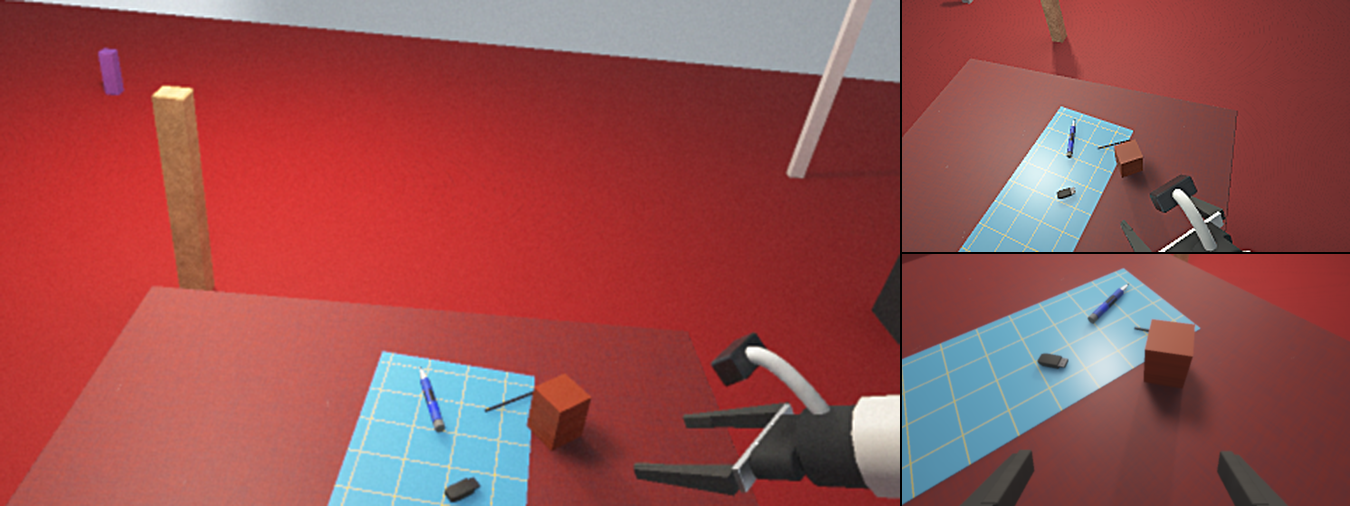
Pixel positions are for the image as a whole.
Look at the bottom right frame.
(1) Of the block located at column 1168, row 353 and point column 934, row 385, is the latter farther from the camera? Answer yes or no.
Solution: yes
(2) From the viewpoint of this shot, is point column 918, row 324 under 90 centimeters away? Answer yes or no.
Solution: yes
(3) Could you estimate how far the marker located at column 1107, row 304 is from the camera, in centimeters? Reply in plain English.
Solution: The depth of the marker located at column 1107, row 304 is 34.9 centimeters.
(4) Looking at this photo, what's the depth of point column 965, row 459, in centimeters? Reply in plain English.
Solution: Relative to the camera, point column 965, row 459 sits at a depth of 24.2 centimeters.
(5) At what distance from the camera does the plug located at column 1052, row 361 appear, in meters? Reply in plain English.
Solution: In camera coordinates, the plug located at column 1052, row 361 has a depth of 0.295 meters.
